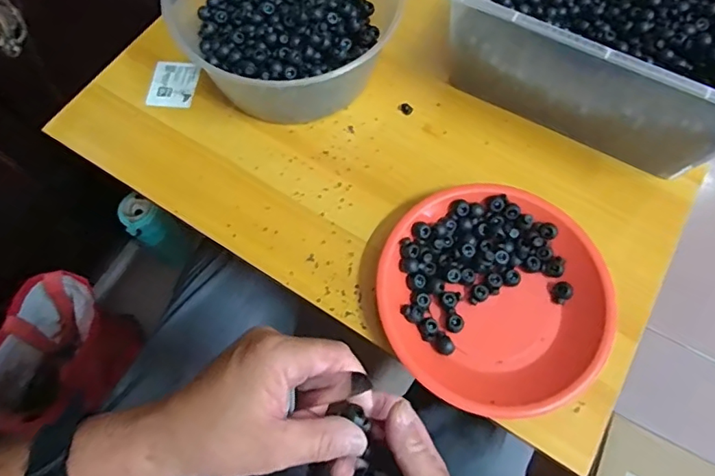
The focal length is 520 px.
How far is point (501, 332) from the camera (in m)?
0.446
